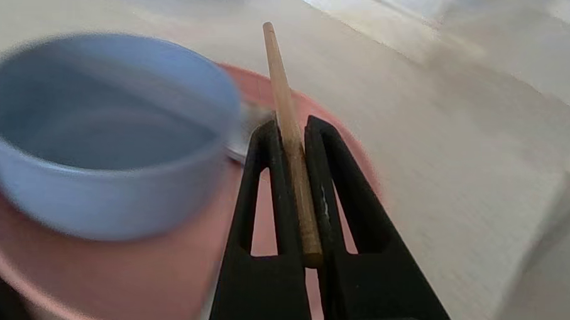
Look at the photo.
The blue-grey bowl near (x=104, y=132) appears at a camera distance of 0.225m.
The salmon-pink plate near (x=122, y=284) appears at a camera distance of 0.169m.
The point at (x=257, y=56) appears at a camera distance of 0.358m.
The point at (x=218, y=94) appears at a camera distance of 0.219m.
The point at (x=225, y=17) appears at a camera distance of 0.406m.
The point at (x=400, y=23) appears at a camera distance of 0.442m.
